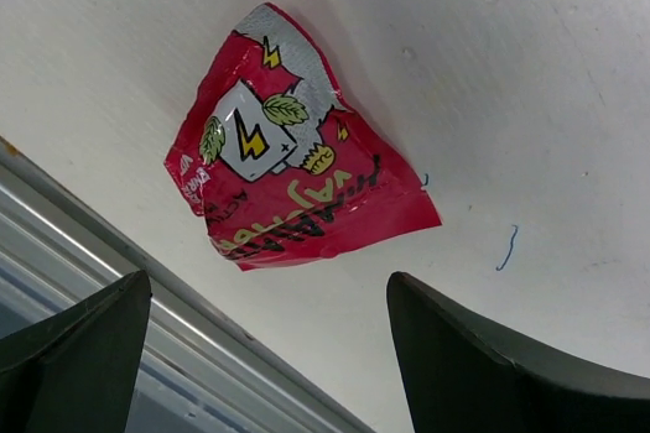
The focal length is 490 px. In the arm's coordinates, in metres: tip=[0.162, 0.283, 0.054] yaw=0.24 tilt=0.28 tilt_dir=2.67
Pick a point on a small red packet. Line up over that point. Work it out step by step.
Small red packet: pixel (287, 182)
Going straight down, the gripper lands at: (284, 227)
Error right in the image ≈ 0.001 m
Error up in the image ≈ 0.019 m
Image right, in the arm's axes = (cos(yaw), sin(yaw)) = (cos(0.24), sin(0.24)) = (0.971, 0.238)
Image up, in the arm's axes = (-sin(yaw), cos(yaw)) = (-0.238, 0.971)
Move = error right × image right + error up × image up = 0.001 × (0.971, 0.238) + 0.019 × (-0.238, 0.971) = (-0.004, 0.019) m
New position = tip + move = (0.162, 0.283) + (-0.004, 0.019) = (0.158, 0.302) m
Distance to move = √((-0.004)² + 0.019²) = 0.019 m
Lined up before the move (within 0.02 m)? 0.019 < 0.02, so yes
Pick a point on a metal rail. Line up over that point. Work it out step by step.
Metal rail: pixel (52, 245)
Going straight down, the gripper lands at: (284, 227)
Error right in the image ≈ -0.120 m
Error up in the image ≈ -0.052 m
Image right, in the arm's axes = (cos(yaw), sin(yaw)) = (cos(0.24), sin(0.24)) = (0.971, 0.238)
Image up, in the arm's axes = (-sin(yaw), cos(yaw)) = (-0.238, 0.971)
Move = error right × image right + error up × image up = -0.120 × (0.971, 0.238) + (-0.052) × (-0.238, 0.971) = (-0.104, -0.079) m
New position = tip + move = (0.162, 0.283) + (-0.104, -0.079) = (0.058, 0.204) m
Distance to move = √((-0.104)² + (-0.079)²) = 0.131 m
Lined up before the move (within 0.02 m)? 0.131 ≥ 0.02, so no
